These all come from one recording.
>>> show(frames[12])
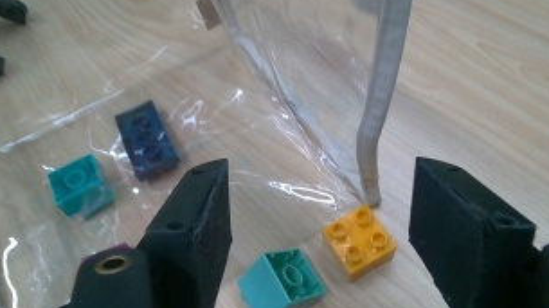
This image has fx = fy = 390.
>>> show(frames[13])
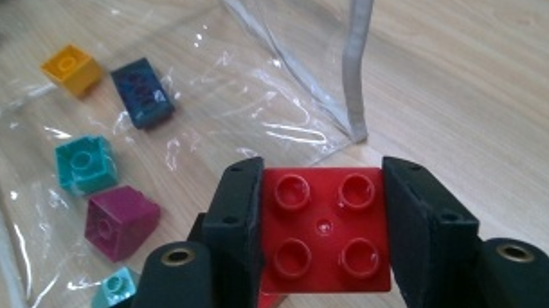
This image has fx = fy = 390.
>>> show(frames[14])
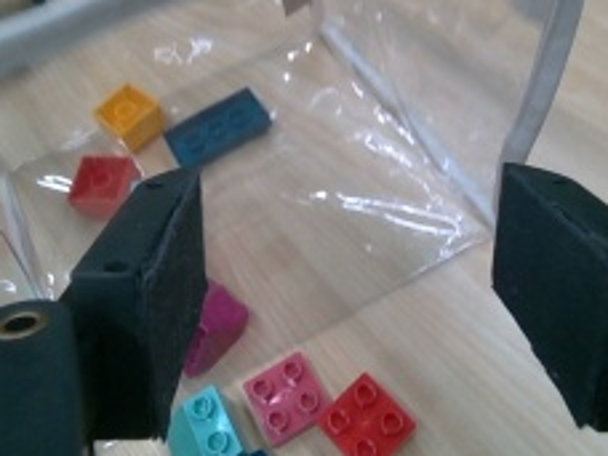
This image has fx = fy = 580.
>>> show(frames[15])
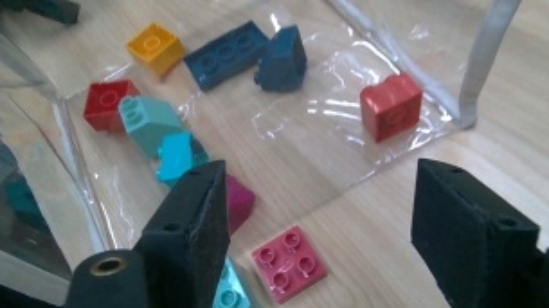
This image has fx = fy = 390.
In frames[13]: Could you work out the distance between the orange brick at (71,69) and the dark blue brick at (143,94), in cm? 6.4
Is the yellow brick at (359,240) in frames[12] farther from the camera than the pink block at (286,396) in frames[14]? no
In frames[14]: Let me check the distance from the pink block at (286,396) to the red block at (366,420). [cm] 3.9
